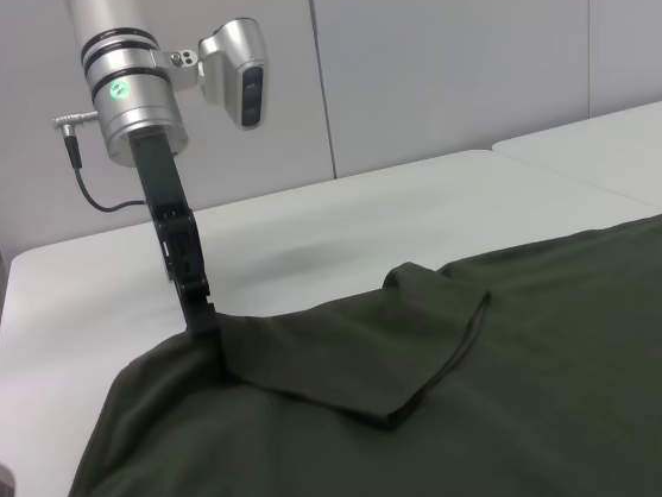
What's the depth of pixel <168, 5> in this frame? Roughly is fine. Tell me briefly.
About 81 centimetres.
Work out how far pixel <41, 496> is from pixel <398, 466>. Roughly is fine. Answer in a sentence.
My estimate is 21 centimetres.
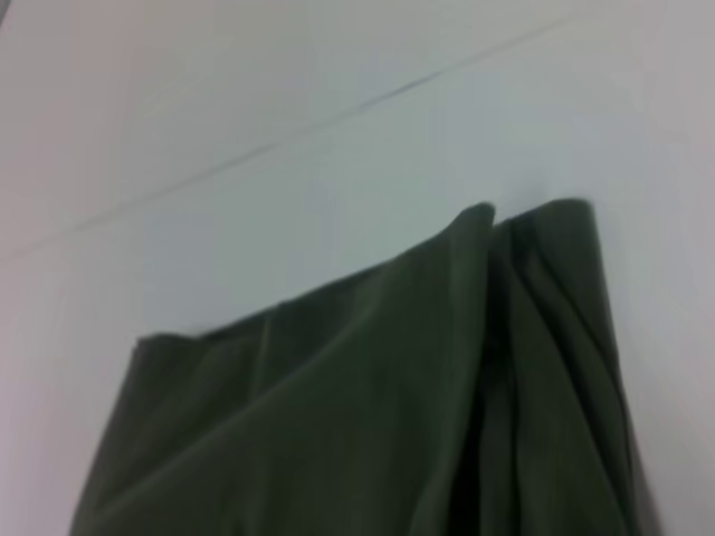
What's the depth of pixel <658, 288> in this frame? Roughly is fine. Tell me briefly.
About 24 centimetres.
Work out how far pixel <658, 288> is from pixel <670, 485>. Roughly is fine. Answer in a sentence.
My estimate is 7 centimetres.
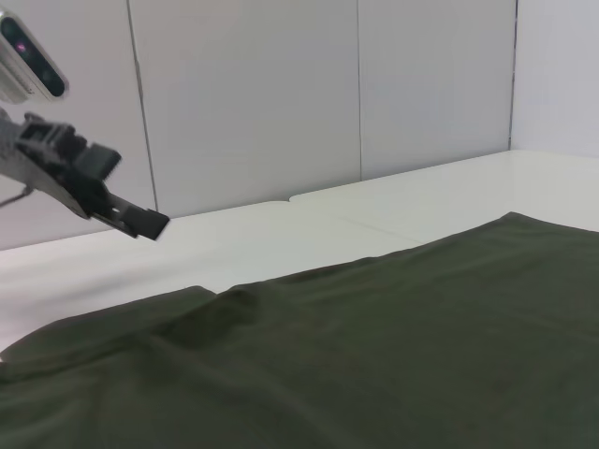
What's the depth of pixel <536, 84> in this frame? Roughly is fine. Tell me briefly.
About 117 centimetres.
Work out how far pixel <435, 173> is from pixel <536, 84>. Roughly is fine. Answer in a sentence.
My estimate is 31 centimetres.
